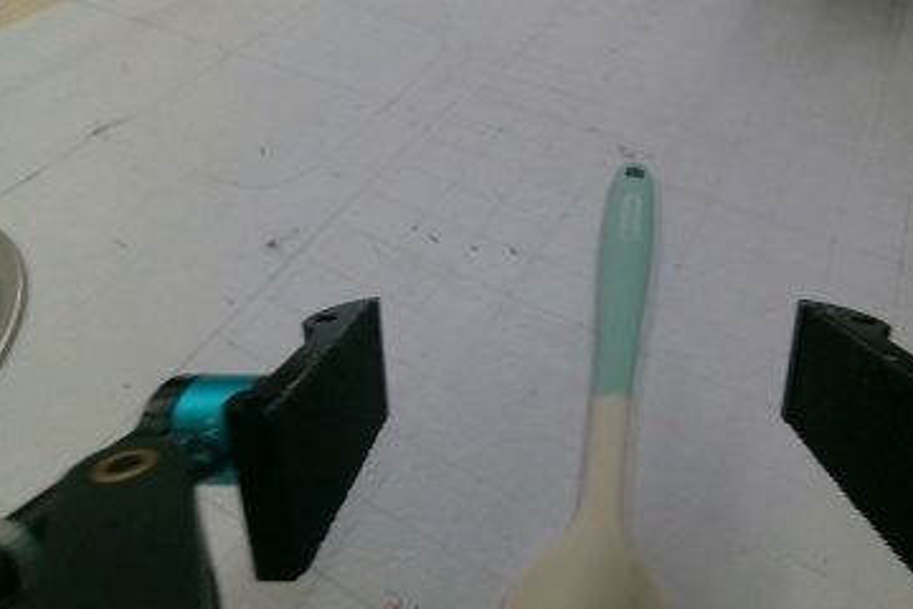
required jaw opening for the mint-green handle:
1.7 centimeters
